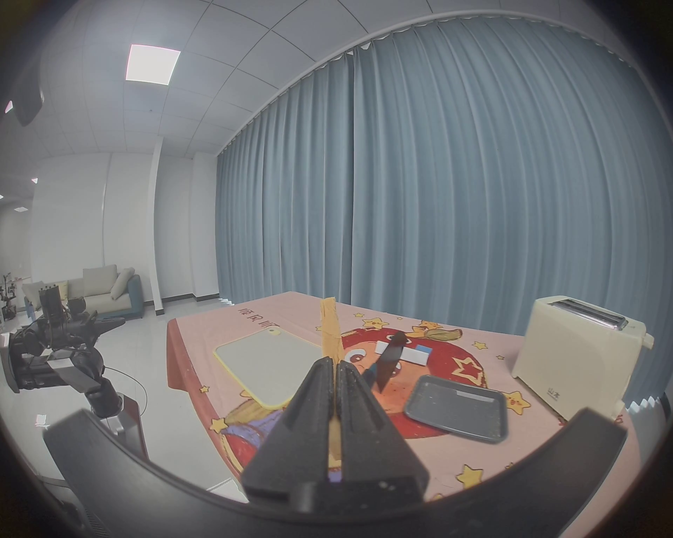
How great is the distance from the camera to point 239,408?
8.60 inches

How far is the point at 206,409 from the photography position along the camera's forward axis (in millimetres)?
201

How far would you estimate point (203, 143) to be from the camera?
2403 millimetres

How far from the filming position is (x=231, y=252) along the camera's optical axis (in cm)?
258.0

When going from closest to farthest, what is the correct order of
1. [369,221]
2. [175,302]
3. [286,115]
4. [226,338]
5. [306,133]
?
[226,338]
[369,221]
[306,133]
[286,115]
[175,302]

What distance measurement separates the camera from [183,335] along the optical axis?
0.413 metres

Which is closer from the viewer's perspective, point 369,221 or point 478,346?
point 478,346

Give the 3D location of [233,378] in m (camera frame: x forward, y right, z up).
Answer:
(0.285, -0.194, -0.209)

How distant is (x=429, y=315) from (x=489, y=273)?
412mm

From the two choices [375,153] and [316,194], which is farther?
[316,194]

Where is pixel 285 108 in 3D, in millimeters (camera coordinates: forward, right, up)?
(1582, -570, 1796)

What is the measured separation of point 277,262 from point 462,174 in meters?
1.720

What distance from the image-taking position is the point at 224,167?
2.661 metres

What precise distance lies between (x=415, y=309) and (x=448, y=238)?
18.08 inches

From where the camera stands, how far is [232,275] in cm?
264.9

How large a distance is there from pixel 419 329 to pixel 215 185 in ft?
13.217

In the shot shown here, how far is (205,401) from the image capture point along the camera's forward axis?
0.215 m

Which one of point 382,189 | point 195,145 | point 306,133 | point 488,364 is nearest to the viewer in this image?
point 488,364

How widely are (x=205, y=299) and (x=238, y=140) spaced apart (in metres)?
2.900

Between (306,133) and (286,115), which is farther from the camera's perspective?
(286,115)

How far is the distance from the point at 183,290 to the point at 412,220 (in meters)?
4.019

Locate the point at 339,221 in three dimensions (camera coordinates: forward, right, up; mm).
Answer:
(1284, 24, 338)

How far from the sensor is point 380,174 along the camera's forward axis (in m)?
1.075
